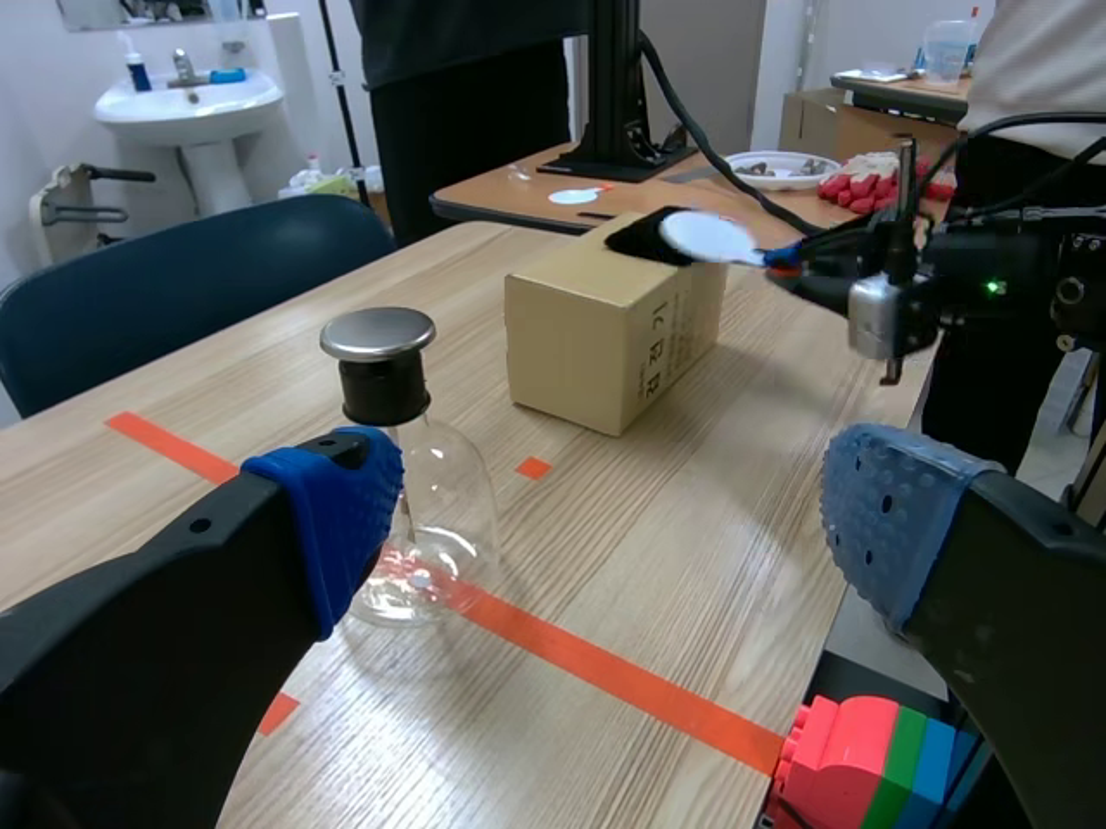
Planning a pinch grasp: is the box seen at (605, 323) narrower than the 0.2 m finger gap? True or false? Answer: True
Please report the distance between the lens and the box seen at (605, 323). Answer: Roughly 0.441 m
